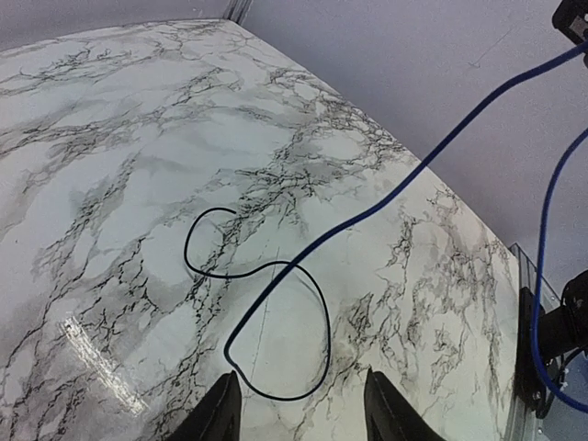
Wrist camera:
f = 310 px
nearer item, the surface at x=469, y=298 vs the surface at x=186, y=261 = the surface at x=186, y=261
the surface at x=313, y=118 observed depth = 385mm
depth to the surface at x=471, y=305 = 304mm
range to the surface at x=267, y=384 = 170mm
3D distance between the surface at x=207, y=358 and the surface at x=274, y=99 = 317mm
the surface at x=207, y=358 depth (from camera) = 164mm
